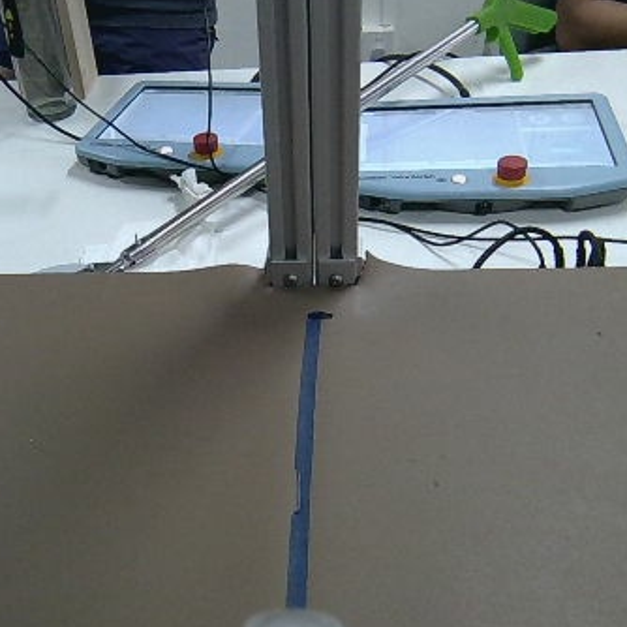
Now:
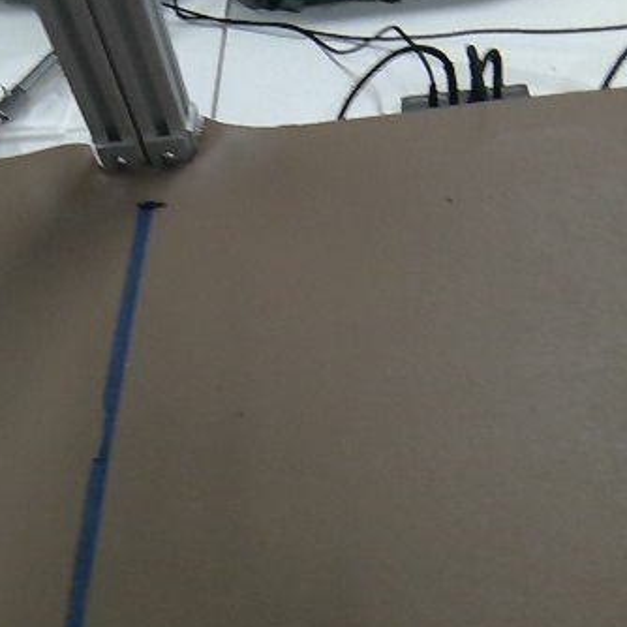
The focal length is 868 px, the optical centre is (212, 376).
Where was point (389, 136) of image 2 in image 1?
[533, 283]
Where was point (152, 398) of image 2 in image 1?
[346, 465]
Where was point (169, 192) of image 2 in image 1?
[336, 307]
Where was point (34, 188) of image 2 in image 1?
[203, 296]
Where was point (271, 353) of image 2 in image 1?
[457, 436]
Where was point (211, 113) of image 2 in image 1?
hidden
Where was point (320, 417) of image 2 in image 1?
[515, 489]
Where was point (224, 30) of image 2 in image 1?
hidden
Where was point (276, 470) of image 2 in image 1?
[481, 530]
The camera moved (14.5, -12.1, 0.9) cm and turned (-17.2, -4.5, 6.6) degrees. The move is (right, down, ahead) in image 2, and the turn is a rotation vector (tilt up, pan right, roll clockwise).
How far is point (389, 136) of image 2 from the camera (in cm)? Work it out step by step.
Match in image 1: (533, 283)
Lens distortion: small
With the camera's turn undone = (533, 283) rotated by (17.2, 4.5, -6.6) degrees = (616, -53)
Parallax in x = 616 - 389 = 227 px
Pixels from centre = 616 - 212 = 404 px
Depth = (focal length * move right - pixels from centre * move ahead) / parallax = (868 * 14.5 - 404 * 0.9) / 227 = (12586 - 363.6) / 227 = 12222.4 / 227 = 53.8 cm
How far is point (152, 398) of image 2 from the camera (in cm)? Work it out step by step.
Match in image 1: (346, 465)
Lens distortion: small
With the camera's turn undone = (346, 465) rotated by (17.2, 4.5, -6.6) degrees = (414, 181)
Parallax in x = 414 - 152 = 262 px
Pixels from centre = 414 - 212 = 202 px
Depth = (focal length * move right - pixels from centre * move ahead) / parallax = (868 * 14.5 - 202 * 0.9) / 262 = (12586 - 181.8) / 262 = 12404.2 / 262 = 47.3 cm
